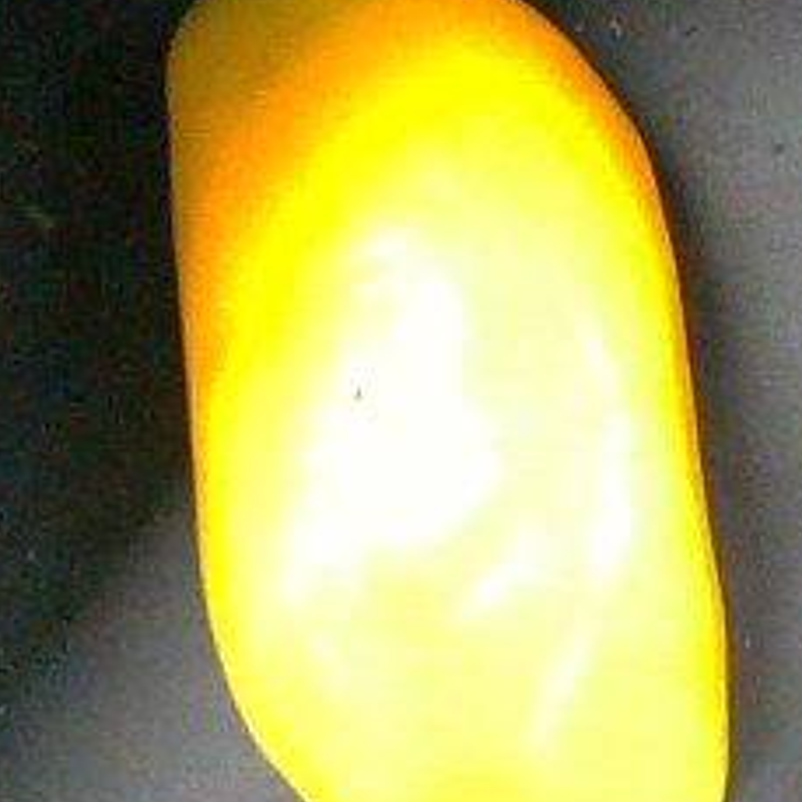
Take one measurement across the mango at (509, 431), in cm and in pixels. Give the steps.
True size ≈ 5.5 cm
Endpoints: (193, 476), (696, 406)
Size in the image = √((696 − 193)² + (476 − 406)²) = 508 px
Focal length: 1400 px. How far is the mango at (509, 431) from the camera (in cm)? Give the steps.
Distance = focal length × true size / size in the image = 1400 × 5.5 / 508 = 15.2 cm
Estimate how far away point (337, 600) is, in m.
0.146
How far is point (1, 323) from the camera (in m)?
0.204
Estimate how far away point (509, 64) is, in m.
0.150
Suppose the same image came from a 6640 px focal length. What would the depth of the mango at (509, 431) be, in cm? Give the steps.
Distance = focal length × true size / size in the image = 6640 × 5.5 / 508 = 71.9 cm
